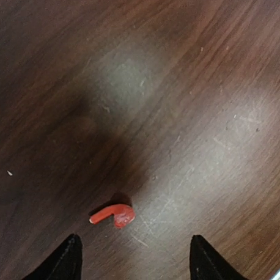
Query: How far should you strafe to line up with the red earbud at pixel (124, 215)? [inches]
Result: 0.3 inches left.
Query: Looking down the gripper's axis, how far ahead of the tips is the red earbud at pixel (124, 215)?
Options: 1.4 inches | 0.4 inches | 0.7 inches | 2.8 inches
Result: 1.4 inches
